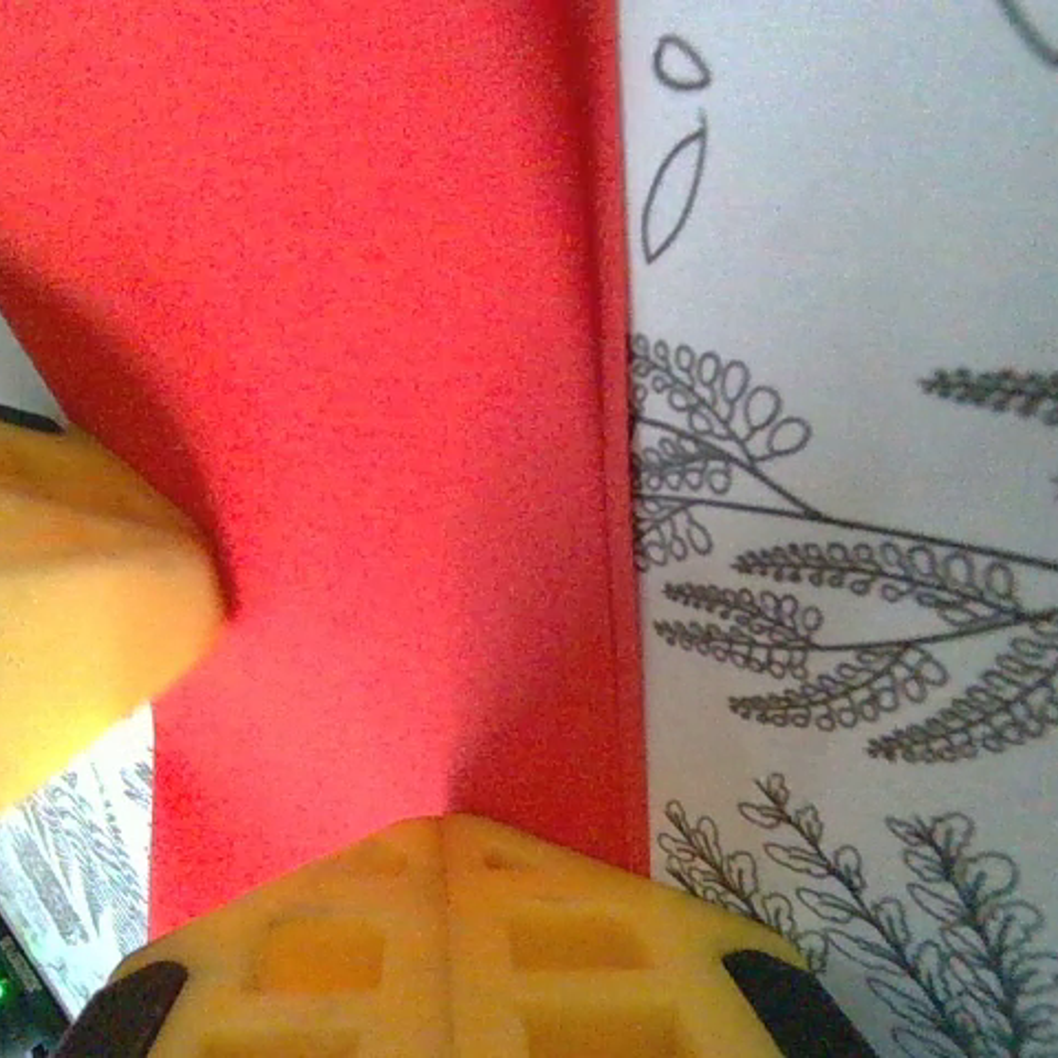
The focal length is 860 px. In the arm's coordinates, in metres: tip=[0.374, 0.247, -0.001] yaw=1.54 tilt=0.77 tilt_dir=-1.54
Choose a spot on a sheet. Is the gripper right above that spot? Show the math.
Sheet: at (375, 375)
Going straight down, the gripper lands at: (460, 852)
Gap right in the picture ≈ -0.009 m
Gap up in the picture ≈ 0.053 m
Picture right, in the arm's axes = (cos(yaw), sin(yaw)) = (cos(1.54), sin(1.54)) = (0.031, 1.000)
Picture up, in the arm's axes = (-sin(yaw), cos(yaw)) = (-1.000, 0.031)
Move = gap right * picture right + gap up * picture up = -0.009 * (0.031, 1.000) + 0.053 * (-1.000, 0.031) = (-0.053, -0.007) m
Goal = tip + move = (0.374, 0.247) + (-0.053, -0.007) = (0.321, 0.240) m
Length of the move = sqrt((-0.053)^2 + (-0.007)^2) = 0.053 m
Lined up (within 0.02 m)? 0.053 >= 0.02, so no
